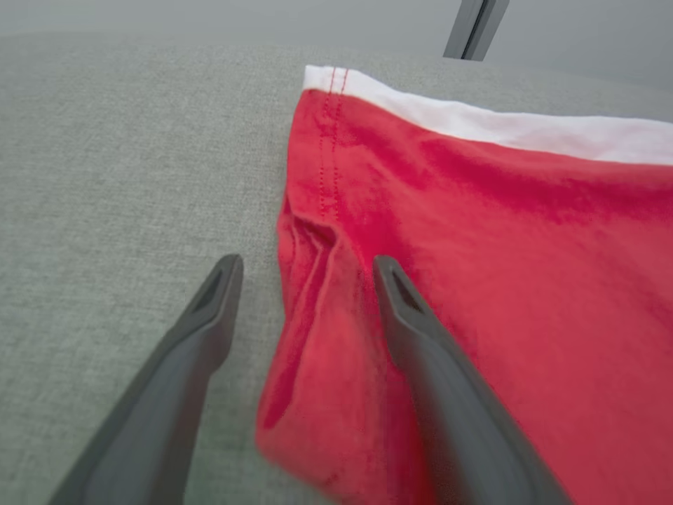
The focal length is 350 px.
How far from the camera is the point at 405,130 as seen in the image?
151mm

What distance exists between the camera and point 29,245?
0.380 feet

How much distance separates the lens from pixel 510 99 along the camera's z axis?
223 mm

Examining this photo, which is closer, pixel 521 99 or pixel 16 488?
pixel 16 488

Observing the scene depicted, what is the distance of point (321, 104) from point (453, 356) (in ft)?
0.391

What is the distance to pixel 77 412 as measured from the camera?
0.087 m

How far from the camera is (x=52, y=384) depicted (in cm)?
9.0

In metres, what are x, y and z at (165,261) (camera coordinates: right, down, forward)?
(-0.059, 0.003, 0.116)

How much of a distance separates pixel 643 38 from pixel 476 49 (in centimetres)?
24.0

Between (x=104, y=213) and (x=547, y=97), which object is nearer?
(x=104, y=213)

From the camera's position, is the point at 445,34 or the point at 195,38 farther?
the point at 445,34

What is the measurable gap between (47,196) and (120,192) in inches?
1.16

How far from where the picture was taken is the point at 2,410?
85mm

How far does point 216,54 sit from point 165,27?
0.377 metres

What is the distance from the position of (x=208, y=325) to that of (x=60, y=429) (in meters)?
0.052

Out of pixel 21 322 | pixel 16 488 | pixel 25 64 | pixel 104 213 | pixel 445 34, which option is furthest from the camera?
pixel 445 34

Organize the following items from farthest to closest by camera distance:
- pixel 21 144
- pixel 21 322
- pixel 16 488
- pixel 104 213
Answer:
pixel 21 144, pixel 104 213, pixel 21 322, pixel 16 488

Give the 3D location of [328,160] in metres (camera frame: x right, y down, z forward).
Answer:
(-0.003, -0.039, 0.144)

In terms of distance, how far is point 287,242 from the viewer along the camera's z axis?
11.9 centimetres

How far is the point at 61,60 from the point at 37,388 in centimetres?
23.0

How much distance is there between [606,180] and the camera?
5.91 inches

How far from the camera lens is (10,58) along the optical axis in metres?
0.212

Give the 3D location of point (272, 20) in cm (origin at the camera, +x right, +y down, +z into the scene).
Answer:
(-9.5, -34.4, 48.9)
